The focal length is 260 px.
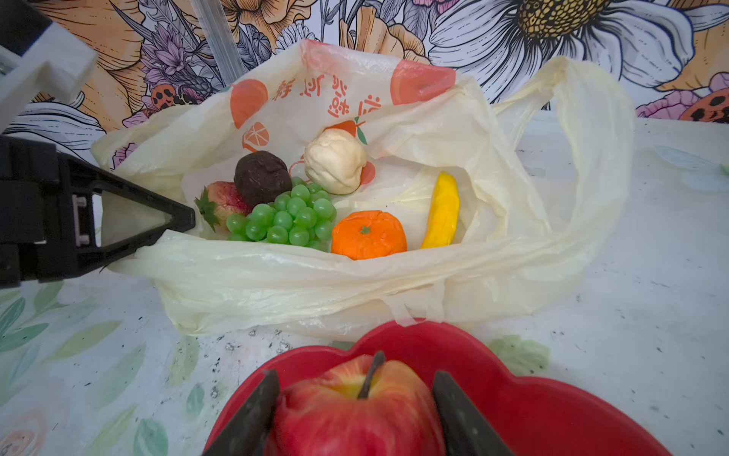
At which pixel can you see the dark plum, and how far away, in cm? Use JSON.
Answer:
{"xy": [262, 178], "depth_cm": 26.1}

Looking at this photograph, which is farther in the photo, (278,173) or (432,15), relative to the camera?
(432,15)

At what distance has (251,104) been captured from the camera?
223mm

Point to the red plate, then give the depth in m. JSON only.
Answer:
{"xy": [553, 414], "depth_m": 0.123}

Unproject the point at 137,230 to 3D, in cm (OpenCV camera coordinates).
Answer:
(-15.4, -0.7, 17.9)

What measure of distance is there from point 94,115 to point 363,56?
493 millimetres

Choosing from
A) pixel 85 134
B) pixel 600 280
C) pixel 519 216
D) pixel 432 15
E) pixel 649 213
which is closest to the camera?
pixel 519 216

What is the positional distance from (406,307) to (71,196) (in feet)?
0.65

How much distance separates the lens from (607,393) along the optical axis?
0.16 meters

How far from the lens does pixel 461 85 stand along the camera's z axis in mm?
220

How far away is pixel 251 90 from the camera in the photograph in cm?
21.9

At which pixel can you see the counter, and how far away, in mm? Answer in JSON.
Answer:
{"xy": [650, 315], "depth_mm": 188}

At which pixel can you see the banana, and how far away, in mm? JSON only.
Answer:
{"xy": [443, 211], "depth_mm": 234}

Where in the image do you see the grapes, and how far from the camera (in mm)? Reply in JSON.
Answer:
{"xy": [287, 217], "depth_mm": 235}

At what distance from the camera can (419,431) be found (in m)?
0.07

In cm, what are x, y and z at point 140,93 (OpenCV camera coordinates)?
(-40.9, -26.3, 48.3)

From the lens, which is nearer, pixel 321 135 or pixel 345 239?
pixel 345 239

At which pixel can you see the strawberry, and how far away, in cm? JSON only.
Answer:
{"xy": [225, 201], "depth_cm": 26.9}

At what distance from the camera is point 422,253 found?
15.3 centimetres

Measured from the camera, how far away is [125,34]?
445 millimetres

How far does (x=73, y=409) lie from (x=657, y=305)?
45.3 centimetres

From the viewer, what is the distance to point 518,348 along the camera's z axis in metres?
0.18

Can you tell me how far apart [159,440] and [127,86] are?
1.837 feet
